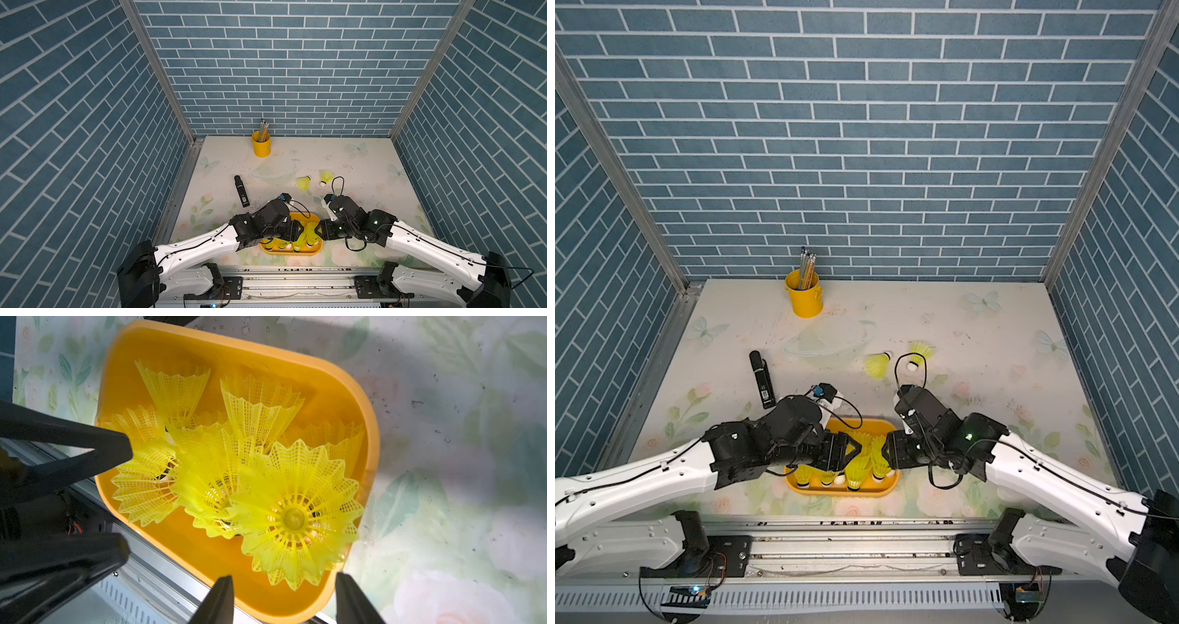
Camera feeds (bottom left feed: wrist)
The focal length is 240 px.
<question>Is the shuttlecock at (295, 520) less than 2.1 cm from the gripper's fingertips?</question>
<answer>no</answer>
